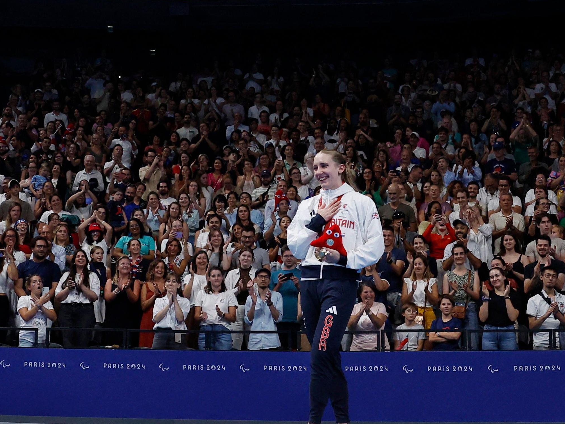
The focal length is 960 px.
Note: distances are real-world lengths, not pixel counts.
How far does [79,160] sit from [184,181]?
2407mm

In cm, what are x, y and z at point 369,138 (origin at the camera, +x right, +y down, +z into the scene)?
(145, -121, 1578)

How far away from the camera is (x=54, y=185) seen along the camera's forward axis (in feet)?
47.8

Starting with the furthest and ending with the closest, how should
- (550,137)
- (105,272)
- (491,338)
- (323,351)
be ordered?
(550,137), (105,272), (491,338), (323,351)

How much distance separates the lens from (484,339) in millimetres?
9820

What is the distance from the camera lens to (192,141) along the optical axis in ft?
54.5

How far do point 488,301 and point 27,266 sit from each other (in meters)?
5.34

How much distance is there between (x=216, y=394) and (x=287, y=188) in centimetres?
352

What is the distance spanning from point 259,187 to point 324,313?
8382mm

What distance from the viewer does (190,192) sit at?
13.3 metres

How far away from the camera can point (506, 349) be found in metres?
9.69

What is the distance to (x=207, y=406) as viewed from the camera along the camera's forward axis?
1031 centimetres

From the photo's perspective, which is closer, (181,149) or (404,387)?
(404,387)

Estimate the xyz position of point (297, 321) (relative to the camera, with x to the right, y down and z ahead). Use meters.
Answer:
(0.17, 1.19, 10.50)

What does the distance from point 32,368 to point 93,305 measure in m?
0.98

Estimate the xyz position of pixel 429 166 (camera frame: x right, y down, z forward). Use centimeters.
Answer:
(220, -69, 1424)

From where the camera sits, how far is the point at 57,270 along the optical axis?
1143cm

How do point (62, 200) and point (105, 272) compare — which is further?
point (62, 200)

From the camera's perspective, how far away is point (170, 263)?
11375 mm

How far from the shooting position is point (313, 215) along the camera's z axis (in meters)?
5.35

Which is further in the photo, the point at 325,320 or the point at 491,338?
the point at 491,338

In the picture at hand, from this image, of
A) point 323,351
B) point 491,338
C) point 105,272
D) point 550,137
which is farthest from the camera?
point 550,137

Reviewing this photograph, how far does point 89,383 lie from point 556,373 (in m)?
4.90
